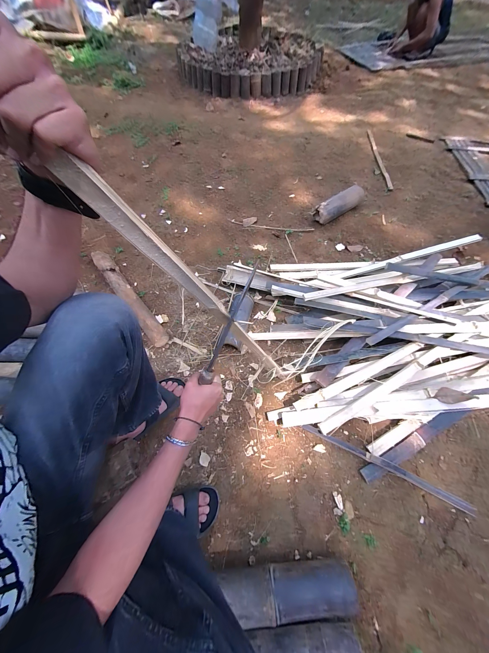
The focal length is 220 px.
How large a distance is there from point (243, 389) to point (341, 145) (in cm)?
196.5

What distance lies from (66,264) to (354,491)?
87.3 centimetres

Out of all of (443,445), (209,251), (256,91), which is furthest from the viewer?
(256,91)

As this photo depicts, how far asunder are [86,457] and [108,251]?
100.6 centimetres

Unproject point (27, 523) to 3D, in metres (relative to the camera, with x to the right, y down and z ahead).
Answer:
(-0.279, 0.252, 0.279)

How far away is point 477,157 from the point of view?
1602mm

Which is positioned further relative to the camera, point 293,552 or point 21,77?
point 293,552

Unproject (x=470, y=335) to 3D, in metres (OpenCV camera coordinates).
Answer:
(0.813, 0.033, 0.786)

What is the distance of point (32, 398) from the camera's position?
0.343 m

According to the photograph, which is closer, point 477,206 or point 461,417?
point 461,417

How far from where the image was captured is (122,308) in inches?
14.99

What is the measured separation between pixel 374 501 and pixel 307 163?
6.074 ft

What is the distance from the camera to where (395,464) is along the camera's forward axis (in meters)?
0.657

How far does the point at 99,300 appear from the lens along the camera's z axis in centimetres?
36.3

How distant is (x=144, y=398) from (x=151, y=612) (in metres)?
0.375

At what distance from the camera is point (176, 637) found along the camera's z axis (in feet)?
0.880

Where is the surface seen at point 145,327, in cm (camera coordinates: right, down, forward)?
(-36.9, 0.3, 81.5)

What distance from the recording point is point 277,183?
1392 millimetres

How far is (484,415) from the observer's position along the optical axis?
2.419 ft

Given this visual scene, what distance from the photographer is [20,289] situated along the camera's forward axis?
0.316m

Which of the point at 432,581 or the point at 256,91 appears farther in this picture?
the point at 256,91

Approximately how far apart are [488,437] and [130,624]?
3.335 ft

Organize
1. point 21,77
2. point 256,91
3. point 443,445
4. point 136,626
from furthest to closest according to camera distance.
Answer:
point 256,91 > point 443,445 > point 136,626 > point 21,77
